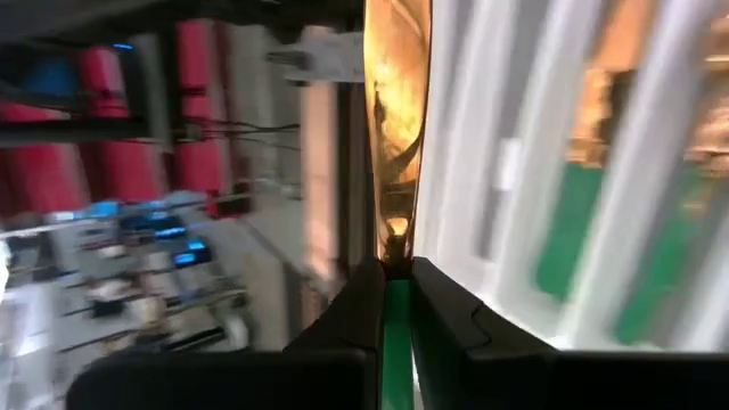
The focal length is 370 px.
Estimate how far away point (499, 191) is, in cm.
30.1
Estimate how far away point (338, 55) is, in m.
0.408
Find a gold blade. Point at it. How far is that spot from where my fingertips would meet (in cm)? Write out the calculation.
Where the fingertips would meet: at (401, 273), depth ≈ 11.0 cm
Gold blade: at (398, 125), depth ≈ 8.5 cm
Ahead = object depth − fingertip depth = 8.5 − 11.0 = -2.5 cm
Right of the fingertips ≈ -0.3 cm
Down from the fingertips ≈ -3.8 cm
Straight-line distance = √(ahead² + right² + down²) = √((-2.5)² + (-0.3)² + (-3.8)²) = 4.6 cm
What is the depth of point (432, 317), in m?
0.074
